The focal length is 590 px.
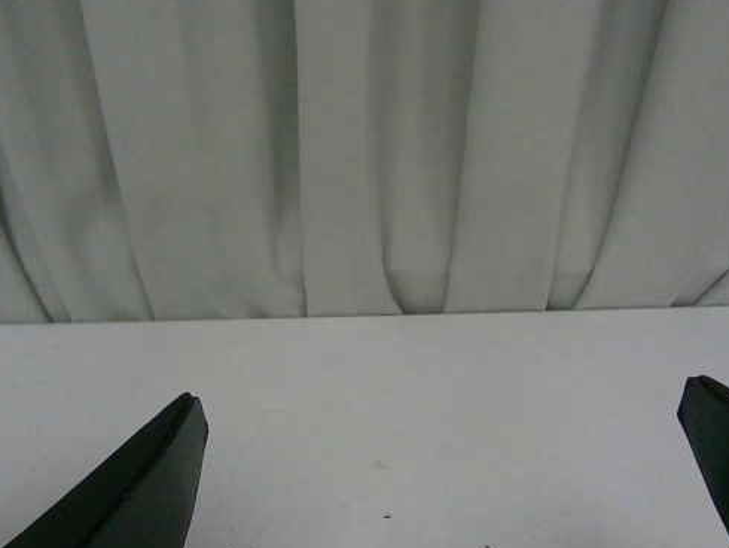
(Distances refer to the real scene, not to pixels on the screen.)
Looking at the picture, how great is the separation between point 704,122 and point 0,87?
0.505m

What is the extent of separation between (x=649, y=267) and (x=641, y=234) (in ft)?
0.142

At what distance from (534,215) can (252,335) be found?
272mm

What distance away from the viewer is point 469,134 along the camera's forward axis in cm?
43.5

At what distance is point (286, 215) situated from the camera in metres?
0.495

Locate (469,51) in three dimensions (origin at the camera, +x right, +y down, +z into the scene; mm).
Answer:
(75, -160, 422)

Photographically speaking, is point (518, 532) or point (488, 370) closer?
point (518, 532)

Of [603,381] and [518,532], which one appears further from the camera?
[603,381]

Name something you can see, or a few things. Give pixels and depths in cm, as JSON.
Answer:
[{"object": "curtain", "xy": [369, 96], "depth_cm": 41.6}, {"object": "table", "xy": [429, 349], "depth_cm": 52.6}]

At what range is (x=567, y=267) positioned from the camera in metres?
0.530

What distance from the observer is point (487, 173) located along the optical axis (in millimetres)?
452

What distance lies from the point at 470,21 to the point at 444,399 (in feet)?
0.932

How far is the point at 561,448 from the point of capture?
1.404 feet

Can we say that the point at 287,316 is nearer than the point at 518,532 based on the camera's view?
No

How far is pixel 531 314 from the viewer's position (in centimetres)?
56.7

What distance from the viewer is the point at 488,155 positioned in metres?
0.443

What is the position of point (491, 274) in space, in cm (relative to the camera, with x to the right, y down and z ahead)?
(11.3, 0.1, 52.7)

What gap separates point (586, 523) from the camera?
37.5cm
